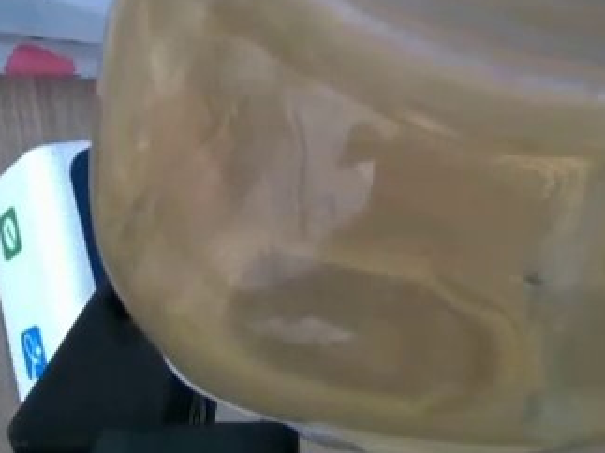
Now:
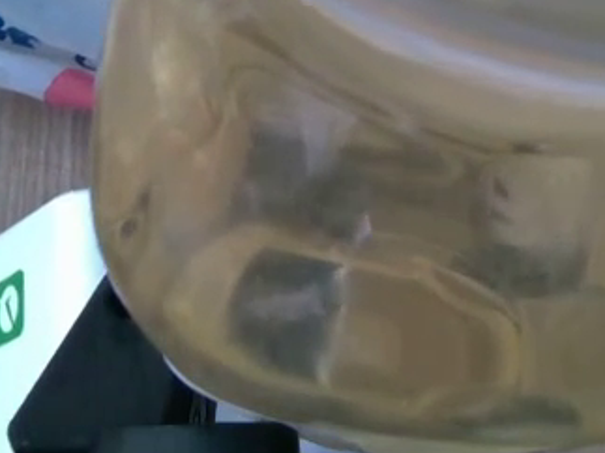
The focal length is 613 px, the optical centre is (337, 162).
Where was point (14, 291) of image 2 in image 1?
[10, 221]
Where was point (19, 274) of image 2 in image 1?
[12, 209]
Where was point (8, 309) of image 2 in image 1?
[10, 234]
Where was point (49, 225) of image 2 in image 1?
[31, 171]
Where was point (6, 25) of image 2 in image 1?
out of view
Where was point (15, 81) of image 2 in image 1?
out of view
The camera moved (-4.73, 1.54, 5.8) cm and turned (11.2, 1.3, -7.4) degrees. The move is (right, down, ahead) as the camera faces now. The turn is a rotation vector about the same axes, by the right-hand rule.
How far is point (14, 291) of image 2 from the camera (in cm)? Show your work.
In image 1: (10, 221)
Lens distortion: small
Without the rotation = (10, 221) rotated by (-11.2, -1.3, 7.4) degrees = (-32, 301)
Shift in x = -32 - 14 = -46 px
Pixels from centre = -32 - 337 = -369 px
Depth = (focal length * move right - pixels from centre * move ahead) / shift = (613 * (-4.73) - (-369) * 5.8) / (-46) = (-2899.49 - (-2140.2)) / (-46) = -759.29 / (-46) = 16.5 cm
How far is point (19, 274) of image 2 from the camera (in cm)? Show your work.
In image 1: (12, 209)
Lens distortion: small
Without the rotation = (12, 209) rotated by (-11.2, -1.3, 7.4) degrees = (-27, 288)
Shift in x = -27 - 19 = -46 px
Pixels from centre = -27 - 337 = -364 px
Depth = (focal length * move right - pixels from centre * move ahead) / shift = (613 * (-4.73) - (-364) * 5.8) / (-46) = (-2899.49 - (-2111.2)) / (-46) = -788.29 / (-46) = 17.1 cm
